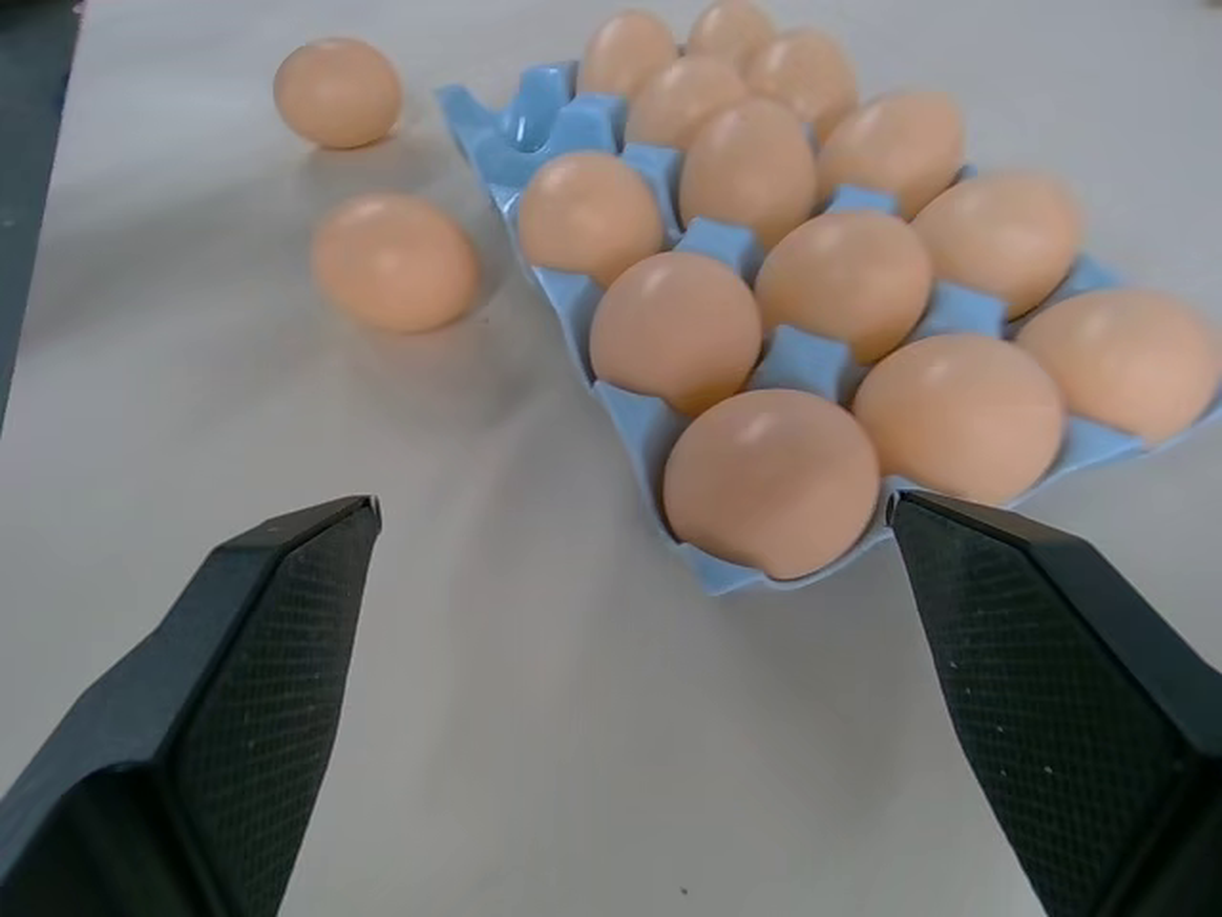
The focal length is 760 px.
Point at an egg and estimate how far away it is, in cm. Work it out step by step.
Pixel: (770, 478)
Endpoints: (677, 442), (872, 516)
Span in pixels = √((872 - 677)² + (516 - 442)²) = 209 px
Physical span ≈ 4.3 cm
Depth = focal length × physical span / span in pixels = 760 × 4.3 / 209 = 15.6 cm
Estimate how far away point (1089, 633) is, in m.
0.064
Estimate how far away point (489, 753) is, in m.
0.149
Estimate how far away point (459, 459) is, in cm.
20.6
